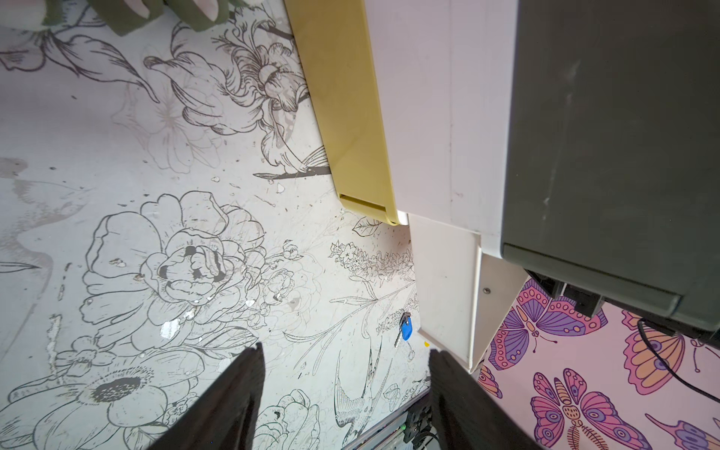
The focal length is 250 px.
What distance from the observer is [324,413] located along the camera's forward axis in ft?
1.01

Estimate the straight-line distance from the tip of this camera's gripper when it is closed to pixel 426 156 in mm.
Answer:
105

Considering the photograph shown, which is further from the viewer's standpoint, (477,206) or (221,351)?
(221,351)

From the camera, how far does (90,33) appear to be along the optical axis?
0.395ft

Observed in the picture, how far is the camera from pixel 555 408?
0.62 metres

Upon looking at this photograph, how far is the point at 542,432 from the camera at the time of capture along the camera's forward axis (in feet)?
2.09

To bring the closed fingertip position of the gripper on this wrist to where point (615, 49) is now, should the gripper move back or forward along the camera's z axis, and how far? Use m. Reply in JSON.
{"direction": "back", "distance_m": 0.019}

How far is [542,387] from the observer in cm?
64.2

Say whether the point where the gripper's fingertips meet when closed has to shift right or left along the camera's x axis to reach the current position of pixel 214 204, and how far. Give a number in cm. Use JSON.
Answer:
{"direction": "left", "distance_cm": 9.2}

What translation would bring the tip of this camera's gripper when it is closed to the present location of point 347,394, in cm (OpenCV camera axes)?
(-0.1, 16.3, 23.5)

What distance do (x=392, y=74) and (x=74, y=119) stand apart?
16.0 cm

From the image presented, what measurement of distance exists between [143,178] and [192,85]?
59 mm

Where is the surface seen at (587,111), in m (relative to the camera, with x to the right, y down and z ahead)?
(0.082, -0.035, 0.087)

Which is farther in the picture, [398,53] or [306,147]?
[306,147]

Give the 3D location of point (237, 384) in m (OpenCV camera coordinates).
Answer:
(-0.031, 0.044, 0.072)

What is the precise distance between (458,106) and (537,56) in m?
0.03

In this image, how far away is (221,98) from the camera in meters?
0.16

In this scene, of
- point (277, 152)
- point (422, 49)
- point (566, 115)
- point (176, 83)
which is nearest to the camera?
point (566, 115)

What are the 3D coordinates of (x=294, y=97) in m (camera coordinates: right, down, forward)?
(-0.041, -0.087, 0.192)

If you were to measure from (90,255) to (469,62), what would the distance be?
211mm

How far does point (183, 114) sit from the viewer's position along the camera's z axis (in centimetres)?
15.1

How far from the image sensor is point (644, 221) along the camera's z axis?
0.289 feet

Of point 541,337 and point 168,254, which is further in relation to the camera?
point 541,337

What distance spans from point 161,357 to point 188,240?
80mm

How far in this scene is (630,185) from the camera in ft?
0.29

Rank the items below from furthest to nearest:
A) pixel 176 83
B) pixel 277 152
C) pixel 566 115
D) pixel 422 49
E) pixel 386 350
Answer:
pixel 386 350
pixel 277 152
pixel 176 83
pixel 422 49
pixel 566 115

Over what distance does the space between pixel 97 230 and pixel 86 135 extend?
4.7 cm
